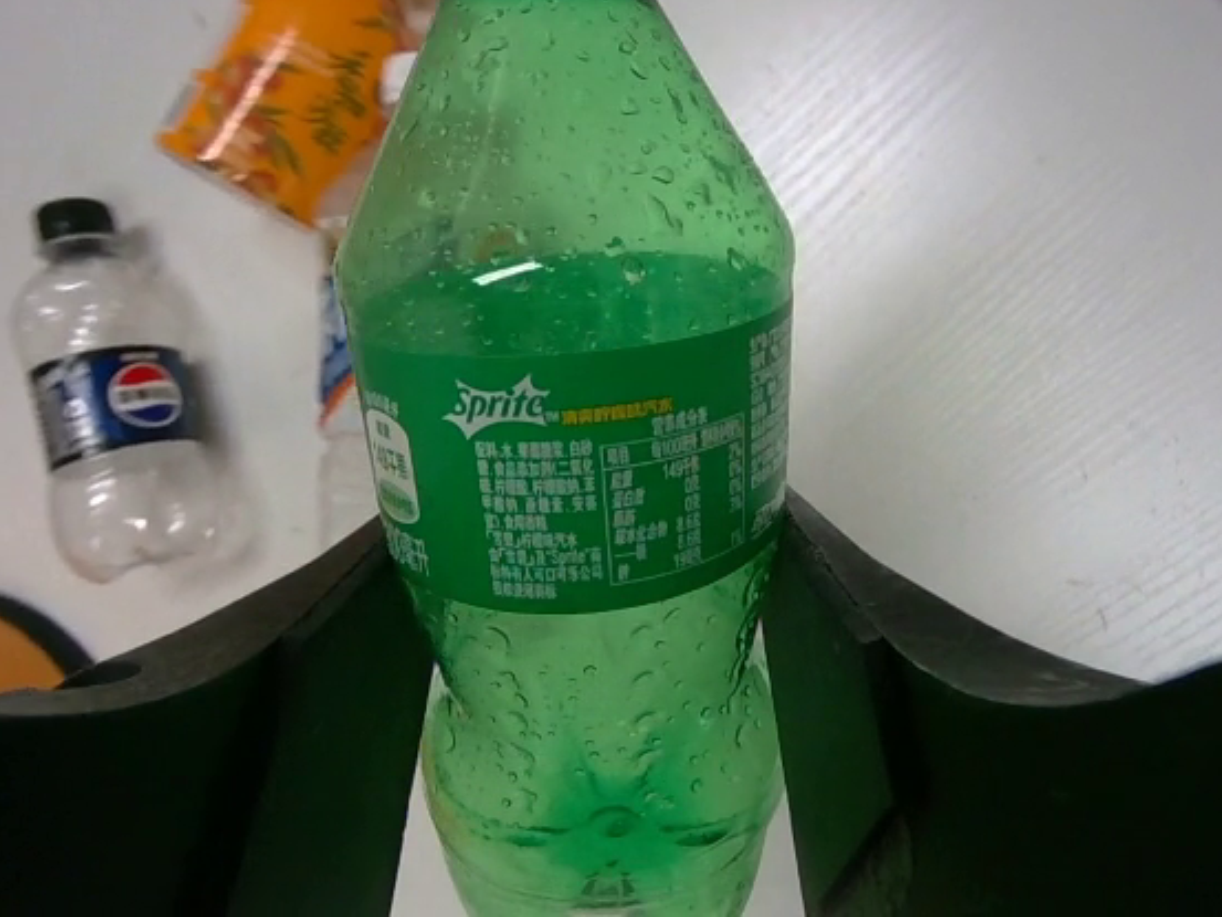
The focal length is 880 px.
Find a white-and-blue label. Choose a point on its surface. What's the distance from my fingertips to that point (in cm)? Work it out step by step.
Where the fingertips would meet: at (603, 506), depth ≈ 14.9 cm
White-and-blue label: at (111, 398), depth ≈ 33.0 cm
Forward = object depth − fingertip depth = 33.0 − 14.9 = 18.1 cm
Right of the fingertips ≈ -19.4 cm
Down from the fingertips ≈ -1.7 cm
Straight-line distance = √(forward² + right² + down²) = √(18.1² + (-19.4)² + (-1.7)²) = 26.6 cm
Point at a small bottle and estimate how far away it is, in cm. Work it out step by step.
Position in the image: (102, 332)
Edge pixels: (75, 199), (149, 563)
Span in the image = √((149 − 75)² + (563 − 199)²) = 371 px
True span ≈ 15.2 cm
Depth = focal length × true span / span in the image = 880 × 15.2 / 371 = 36.1 cm
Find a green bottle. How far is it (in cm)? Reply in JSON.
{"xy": [569, 253], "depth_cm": 9.5}
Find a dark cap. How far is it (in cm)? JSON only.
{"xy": [62, 219], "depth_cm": 35.3}
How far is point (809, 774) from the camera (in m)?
0.106
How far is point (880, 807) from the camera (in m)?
0.074
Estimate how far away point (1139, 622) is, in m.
0.265
